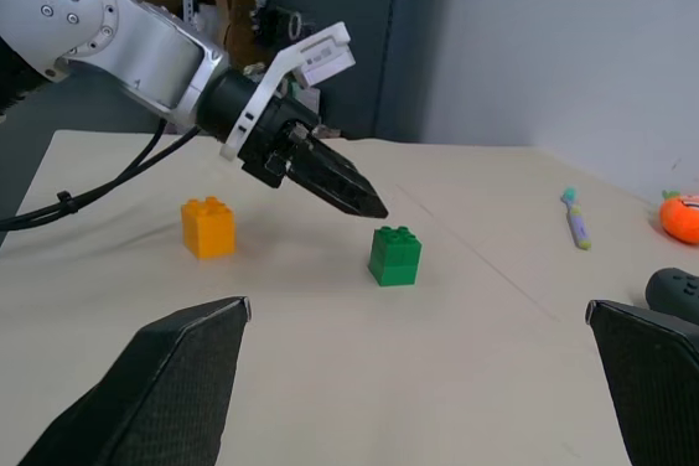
distance from camera to the green cube at (397, 248) = 14.9 inches
the yellow-orange cube at (210, 227) grasp width = 1.5 inches
the green cube at (397, 248) aperture needed = 1.5 inches
